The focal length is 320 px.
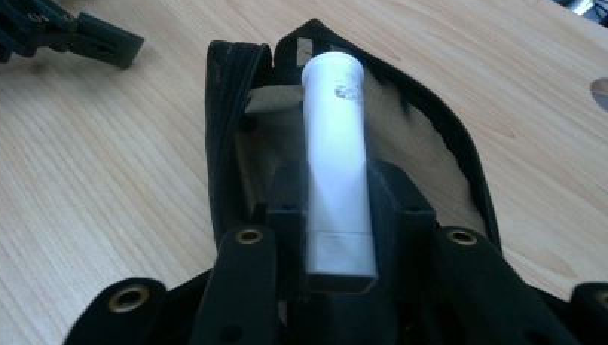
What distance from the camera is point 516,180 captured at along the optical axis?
202mm

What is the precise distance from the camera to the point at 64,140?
19.0 centimetres

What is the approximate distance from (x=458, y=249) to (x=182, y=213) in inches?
5.68

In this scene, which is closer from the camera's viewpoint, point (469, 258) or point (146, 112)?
point (469, 258)

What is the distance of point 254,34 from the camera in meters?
0.252

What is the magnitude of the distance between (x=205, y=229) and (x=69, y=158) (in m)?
0.093

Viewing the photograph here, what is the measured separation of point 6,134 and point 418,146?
230mm

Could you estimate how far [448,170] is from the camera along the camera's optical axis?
0.122 meters

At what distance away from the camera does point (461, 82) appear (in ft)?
0.800

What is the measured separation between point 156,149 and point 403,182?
15.6cm

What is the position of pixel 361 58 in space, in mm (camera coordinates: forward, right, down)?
(130, 23, -46)

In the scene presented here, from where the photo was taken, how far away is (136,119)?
202mm

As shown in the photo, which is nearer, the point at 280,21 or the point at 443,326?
the point at 443,326

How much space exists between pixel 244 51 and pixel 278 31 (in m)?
0.128

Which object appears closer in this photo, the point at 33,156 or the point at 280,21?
the point at 33,156

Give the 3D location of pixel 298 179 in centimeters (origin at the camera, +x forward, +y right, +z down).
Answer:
(9.2, -0.2, 0.2)

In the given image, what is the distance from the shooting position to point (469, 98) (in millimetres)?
235

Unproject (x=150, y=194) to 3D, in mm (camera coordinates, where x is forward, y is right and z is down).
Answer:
(177, -84, 12)

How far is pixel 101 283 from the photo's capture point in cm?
15.3

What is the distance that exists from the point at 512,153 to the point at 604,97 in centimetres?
11.7

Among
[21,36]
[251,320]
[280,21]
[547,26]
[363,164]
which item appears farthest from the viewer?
[547,26]

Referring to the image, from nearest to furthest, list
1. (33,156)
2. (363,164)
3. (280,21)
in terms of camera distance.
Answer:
(363,164) < (33,156) < (280,21)

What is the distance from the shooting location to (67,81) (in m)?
0.214
